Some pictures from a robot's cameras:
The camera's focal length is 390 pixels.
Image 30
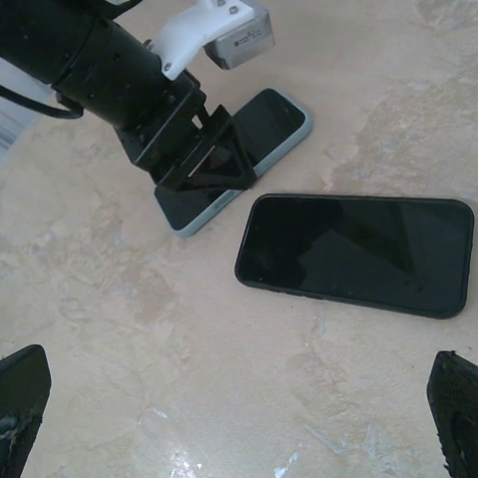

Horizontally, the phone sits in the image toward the right.
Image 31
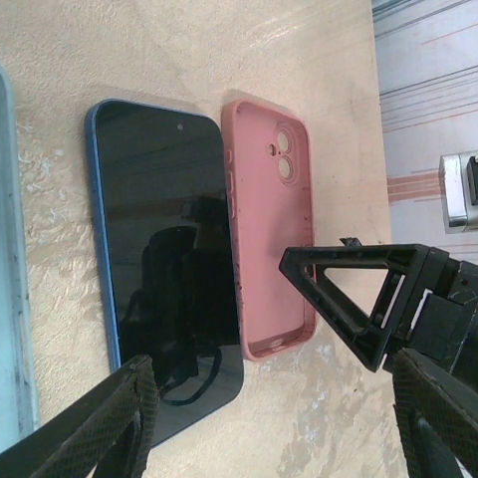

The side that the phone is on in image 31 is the left.
